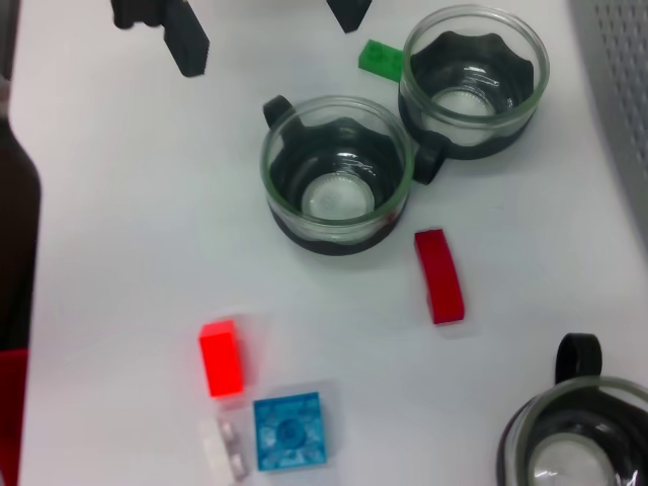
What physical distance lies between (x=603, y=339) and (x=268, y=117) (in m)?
0.21

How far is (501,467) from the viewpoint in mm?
288

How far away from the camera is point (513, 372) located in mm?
305

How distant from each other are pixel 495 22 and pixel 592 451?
22.2 cm

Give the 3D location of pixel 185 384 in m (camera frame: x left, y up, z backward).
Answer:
(0.072, -0.069, -0.308)

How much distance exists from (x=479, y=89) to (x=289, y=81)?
0.11 meters

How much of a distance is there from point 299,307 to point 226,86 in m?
0.15

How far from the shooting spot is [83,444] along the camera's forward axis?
0.976 ft

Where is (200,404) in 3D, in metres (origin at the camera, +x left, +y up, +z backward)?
(0.064, -0.078, -0.304)

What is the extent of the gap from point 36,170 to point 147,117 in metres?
0.07

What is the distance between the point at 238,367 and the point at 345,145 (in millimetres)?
131

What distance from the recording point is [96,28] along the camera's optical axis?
400 mm

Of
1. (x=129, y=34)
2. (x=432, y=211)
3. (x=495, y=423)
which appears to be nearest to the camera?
(x=495, y=423)

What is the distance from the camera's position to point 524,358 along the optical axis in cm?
30.7

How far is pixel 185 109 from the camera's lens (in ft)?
1.22

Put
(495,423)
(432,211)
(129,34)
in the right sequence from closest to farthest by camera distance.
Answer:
(495,423)
(432,211)
(129,34)

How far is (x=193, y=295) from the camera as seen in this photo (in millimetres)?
326

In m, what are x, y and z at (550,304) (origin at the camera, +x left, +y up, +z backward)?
(-0.113, -0.030, -0.318)

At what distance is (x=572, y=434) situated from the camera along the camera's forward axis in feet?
0.93

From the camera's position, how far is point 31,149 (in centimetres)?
36.6

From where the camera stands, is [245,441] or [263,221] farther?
[263,221]

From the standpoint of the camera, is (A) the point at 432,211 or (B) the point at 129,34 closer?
(A) the point at 432,211

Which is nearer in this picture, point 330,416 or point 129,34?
point 330,416
